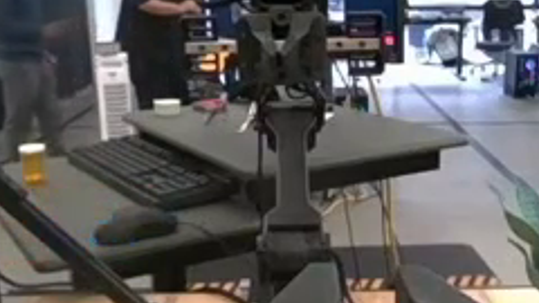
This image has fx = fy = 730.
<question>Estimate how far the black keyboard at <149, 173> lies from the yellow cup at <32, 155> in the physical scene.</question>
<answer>about 22.5cm</answer>
